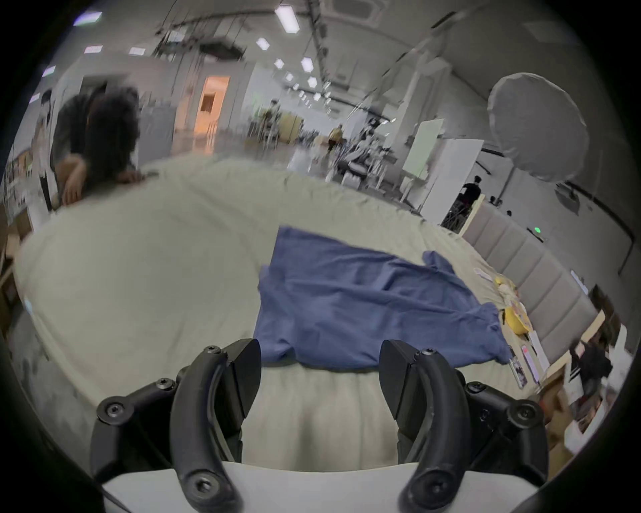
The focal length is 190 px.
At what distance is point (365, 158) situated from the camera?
12.509 feet

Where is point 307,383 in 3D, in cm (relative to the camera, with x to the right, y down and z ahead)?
(-1.4, 14.3, 18.5)

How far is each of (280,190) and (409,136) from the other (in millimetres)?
5949

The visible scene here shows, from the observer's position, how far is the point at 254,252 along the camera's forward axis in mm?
336

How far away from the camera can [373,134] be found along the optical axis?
3.462m

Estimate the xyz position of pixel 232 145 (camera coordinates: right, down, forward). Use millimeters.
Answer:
(-2201, -2802, 3891)

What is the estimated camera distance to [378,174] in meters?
4.274

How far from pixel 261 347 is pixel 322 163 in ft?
16.634

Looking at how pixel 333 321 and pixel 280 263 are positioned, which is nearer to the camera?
pixel 333 321

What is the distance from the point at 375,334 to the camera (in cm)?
26.7

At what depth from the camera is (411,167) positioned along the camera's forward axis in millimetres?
3657

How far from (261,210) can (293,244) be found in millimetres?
160

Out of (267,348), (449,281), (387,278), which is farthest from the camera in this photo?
(449,281)

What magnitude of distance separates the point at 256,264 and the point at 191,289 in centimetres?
11.9

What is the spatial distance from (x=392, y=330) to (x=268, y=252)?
26.0 centimetres

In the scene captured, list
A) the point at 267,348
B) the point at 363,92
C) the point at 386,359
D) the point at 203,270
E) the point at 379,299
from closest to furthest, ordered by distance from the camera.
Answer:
1. the point at 386,359
2. the point at 267,348
3. the point at 203,270
4. the point at 379,299
5. the point at 363,92

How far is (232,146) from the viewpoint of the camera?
3.786 meters

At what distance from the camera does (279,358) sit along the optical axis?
0.197m

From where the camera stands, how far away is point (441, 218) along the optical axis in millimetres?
2607

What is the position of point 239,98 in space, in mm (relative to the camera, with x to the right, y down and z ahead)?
(-2636, -5186, 4398)

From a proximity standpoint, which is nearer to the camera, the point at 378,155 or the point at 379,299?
the point at 379,299

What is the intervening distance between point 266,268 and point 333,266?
5.15 inches

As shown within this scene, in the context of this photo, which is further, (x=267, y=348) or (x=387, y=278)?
(x=387, y=278)
